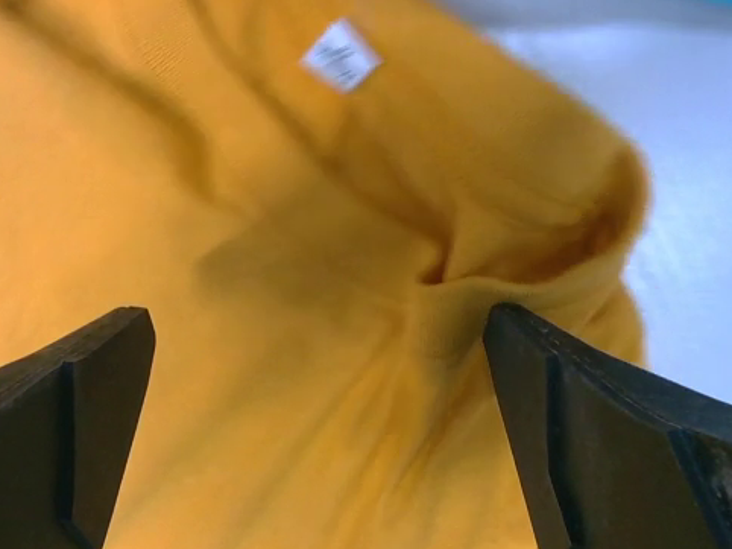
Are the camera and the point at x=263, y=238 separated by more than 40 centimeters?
Nope.
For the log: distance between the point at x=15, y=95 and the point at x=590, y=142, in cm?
15.8 centimeters.
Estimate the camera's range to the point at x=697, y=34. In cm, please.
14.3 centimeters.
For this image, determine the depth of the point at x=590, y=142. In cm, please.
13.2 centimeters.
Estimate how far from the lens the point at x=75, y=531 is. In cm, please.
10.7 centimeters.
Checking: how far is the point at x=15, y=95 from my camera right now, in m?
0.167 meters.
